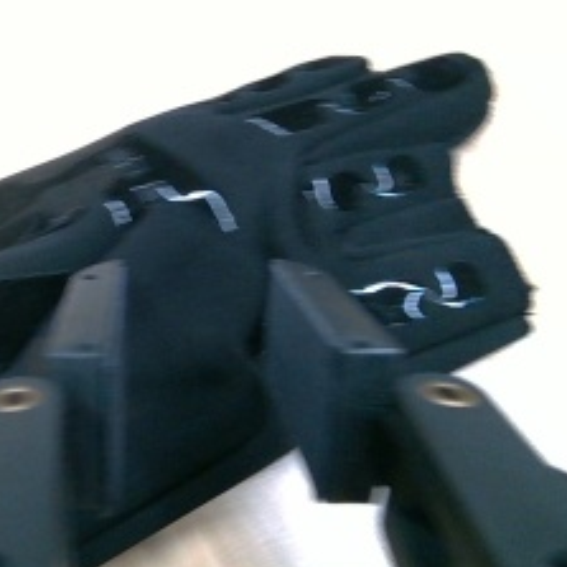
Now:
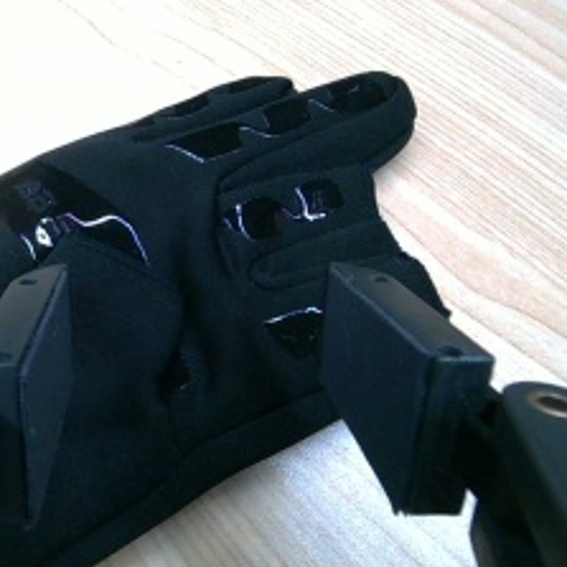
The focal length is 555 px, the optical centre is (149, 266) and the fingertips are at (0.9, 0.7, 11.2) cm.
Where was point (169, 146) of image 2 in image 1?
[253, 119]
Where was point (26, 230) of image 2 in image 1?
[118, 196]
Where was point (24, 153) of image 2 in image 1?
[111, 123]
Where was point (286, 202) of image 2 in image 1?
[366, 177]
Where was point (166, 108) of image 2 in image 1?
[248, 84]
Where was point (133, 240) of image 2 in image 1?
[220, 208]
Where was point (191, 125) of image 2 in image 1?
[277, 100]
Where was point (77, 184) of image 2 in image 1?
[167, 153]
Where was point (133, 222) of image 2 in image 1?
[221, 191]
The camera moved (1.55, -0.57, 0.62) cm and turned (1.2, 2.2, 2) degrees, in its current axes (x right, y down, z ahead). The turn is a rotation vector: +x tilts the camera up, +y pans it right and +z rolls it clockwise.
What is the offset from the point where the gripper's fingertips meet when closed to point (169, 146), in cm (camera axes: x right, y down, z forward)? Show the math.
Match in image 1: (253, 119)
Lens distortion: small
Without the rotation = (253, 119) rotated by (-1.2, -2.2, -2) degrees = (226, 129)
Shift in x = 226 − 169 = 57 px
Pixels from centre = 226 − 149 = 77 px
Depth = (focal length × move right − pixels from centre × move ahead) ÷ shift = (555 × 1.55 − 77 × 0.62) ÷ 57 = (860.25 − 47.74) ÷ 57 = 812.51 ÷ 57 = 14.3 cm
Right of the camera = (x − centre x) × depth ÷ focal length = (169 − 149) × 14.3 ÷ 555 = 0.5 cm
Down from the camera = (y − centre y) × depth ÷ focal length = (146 − 266) × 14.3 ÷ 555 = -3.1 cm
Offset = (right, down, depth) − fingertips = (0.5, -3.1, 14.3) − (0.9, 0.7, 11.2) = (-0.4, -3.8, 3.1) cm
If I closed now, would that point be between the fingertips? no
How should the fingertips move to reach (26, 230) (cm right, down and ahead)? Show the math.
Match in image 1: (118, 196)
Lens distortion: small
Without the rotation = (118, 196) rotated by (-1.2, -2.2, -2) degrees = (94, 209)
Shift in x = 94 − 26 = 68 px
Pixels from centre = 94 − 149 = -55 px
Depth = (focal length × move right − pixels from centre × move ahead) ÷ shift = (555 × 1.55 − (-55) × 0.62) ÷ 68 = (860.25 − (-34.1)) ÷ 68 = 894.35 ÷ 68 = 13.2 cm
Right of the camera = (x − centre x) × depth ÷ focal length = (26 − 149) × 13.2 ÷ 555 = -2.9 cm
Down from the camera = (y − centre y) × depth ÷ focal length = (230 − 266) × 13.2 ÷ 555 = -0.9 cm
Offset = (right, down, depth) − fingertips = (-2.9, -0.9, 13.2) − (0.9, 0.7, 11.2) = (-3.8, -1.6, 2.0) cm
If I closed now, would that point be between the fingertips? no
